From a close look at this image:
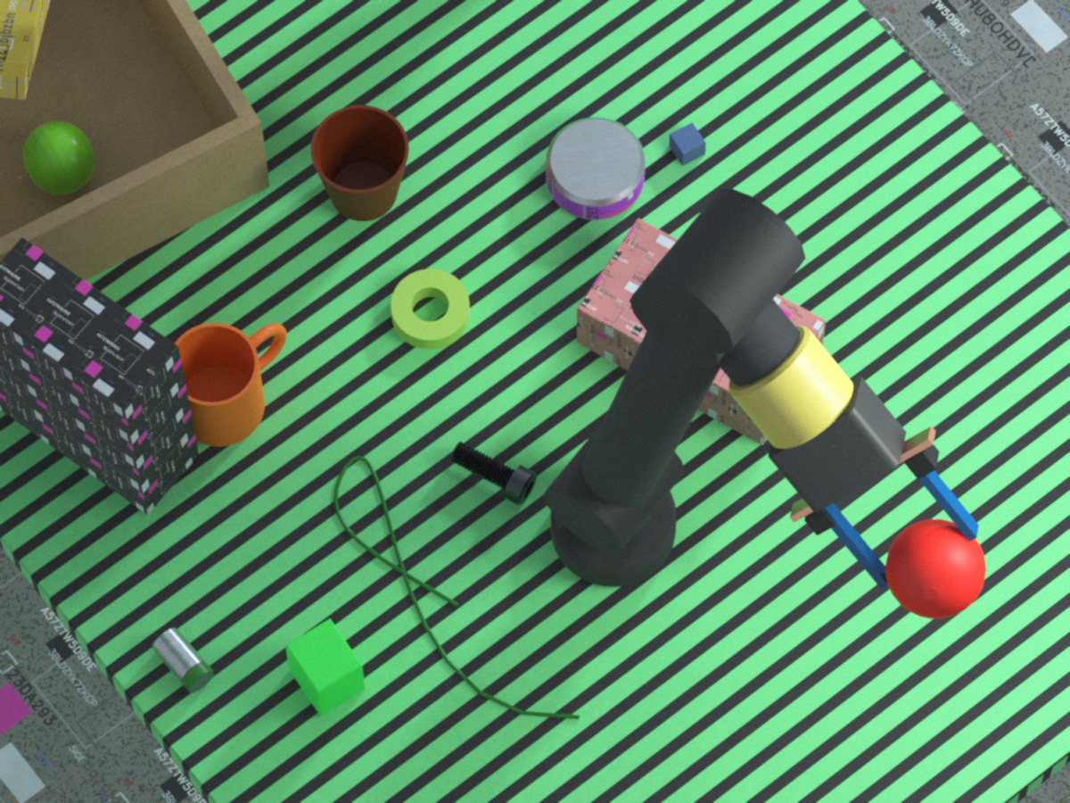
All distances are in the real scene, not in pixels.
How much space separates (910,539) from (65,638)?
1.556 metres

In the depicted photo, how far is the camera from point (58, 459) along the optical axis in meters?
3.877

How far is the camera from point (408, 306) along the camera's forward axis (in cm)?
391.1

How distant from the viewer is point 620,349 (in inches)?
152.57

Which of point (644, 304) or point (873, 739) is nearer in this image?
point (644, 304)

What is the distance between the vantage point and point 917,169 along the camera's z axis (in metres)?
3.981

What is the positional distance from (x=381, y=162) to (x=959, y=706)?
27.15 inches

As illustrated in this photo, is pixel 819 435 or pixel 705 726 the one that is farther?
pixel 705 726

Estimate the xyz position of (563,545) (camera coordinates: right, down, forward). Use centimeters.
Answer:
(2.4, 11.9, 380.6)

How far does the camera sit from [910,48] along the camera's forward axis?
5024mm

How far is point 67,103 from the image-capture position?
13.154ft

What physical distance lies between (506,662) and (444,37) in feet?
1.920

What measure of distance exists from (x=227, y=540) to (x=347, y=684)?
17.9cm

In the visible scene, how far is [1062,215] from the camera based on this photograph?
4.942m

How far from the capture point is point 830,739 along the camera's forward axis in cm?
377.2

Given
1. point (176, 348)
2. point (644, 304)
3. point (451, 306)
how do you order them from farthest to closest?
point (451, 306) > point (176, 348) > point (644, 304)

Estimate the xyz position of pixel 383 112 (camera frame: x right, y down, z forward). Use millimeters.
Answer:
(-128, -245, 3917)
